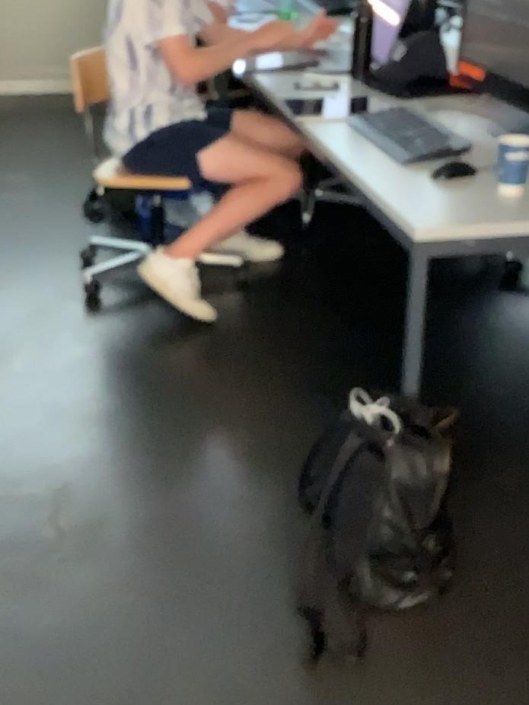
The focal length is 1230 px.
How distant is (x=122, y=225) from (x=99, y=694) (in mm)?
2103

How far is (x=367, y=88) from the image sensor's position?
3.87 meters

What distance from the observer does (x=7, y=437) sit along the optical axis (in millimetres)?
3189

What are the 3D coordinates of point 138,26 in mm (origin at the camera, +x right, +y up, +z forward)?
(-392, 1018, 3801)

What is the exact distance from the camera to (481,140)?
3.25m

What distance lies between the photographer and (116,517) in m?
2.86

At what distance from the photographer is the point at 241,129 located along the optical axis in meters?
4.03

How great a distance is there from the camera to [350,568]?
2.51 m

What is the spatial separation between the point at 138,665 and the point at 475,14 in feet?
6.45

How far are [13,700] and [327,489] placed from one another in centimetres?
76

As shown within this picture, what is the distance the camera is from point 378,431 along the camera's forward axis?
2.49 meters

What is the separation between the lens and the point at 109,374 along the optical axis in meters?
3.55

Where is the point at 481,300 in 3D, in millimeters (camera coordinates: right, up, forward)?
(721, 175, 4138)

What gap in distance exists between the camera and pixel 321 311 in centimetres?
400

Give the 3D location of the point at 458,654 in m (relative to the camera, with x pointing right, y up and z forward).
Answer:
(0.38, -0.59, 2.44)
